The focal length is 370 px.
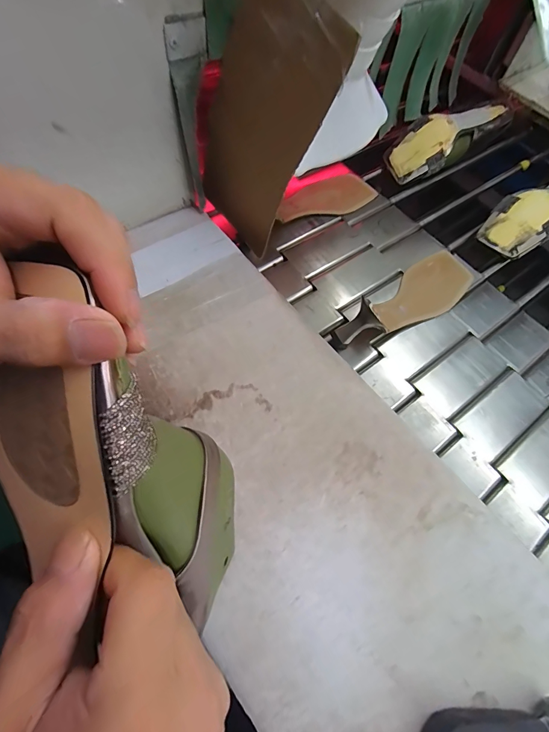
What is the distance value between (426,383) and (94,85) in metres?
0.449

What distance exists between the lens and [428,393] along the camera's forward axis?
44.5cm

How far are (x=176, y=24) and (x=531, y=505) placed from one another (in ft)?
1.889

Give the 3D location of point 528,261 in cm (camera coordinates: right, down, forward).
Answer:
(57.7, -23.7, 83.6)

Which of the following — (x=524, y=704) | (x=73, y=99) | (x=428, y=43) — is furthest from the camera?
(x=428, y=43)

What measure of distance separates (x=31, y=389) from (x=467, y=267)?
1.877ft

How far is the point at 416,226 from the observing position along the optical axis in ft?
1.910

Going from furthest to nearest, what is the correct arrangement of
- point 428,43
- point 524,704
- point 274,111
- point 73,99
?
point 428,43, point 274,111, point 73,99, point 524,704

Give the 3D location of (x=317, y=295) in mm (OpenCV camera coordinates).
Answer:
(58, -96, 498)

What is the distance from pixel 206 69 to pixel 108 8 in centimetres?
10.2

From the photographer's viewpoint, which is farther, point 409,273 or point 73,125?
point 409,273

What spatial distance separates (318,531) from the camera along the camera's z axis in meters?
0.315

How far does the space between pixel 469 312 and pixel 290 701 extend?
476 mm

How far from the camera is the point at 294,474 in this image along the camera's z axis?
0.335 m

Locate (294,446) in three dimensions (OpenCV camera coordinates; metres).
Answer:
(0.018, 0.076, 0.344)

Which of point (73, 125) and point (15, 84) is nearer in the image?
point (15, 84)

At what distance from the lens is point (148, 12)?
11.87 inches

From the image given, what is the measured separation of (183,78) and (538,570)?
0.549m

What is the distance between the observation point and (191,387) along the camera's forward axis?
0.363 meters

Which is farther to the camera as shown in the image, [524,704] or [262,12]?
[262,12]

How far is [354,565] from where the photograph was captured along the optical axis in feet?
0.993

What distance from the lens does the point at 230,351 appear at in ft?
1.265

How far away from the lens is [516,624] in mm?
291
